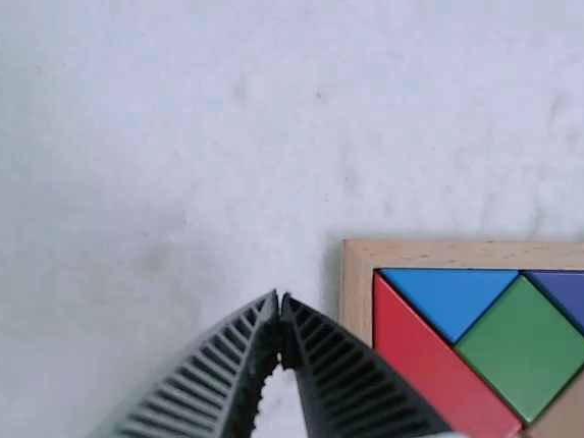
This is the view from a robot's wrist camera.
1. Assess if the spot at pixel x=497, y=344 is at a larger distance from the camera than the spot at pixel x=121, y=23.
no
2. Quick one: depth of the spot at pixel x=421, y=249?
0.151 meters.
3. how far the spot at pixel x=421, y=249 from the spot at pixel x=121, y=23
~0.132 meters
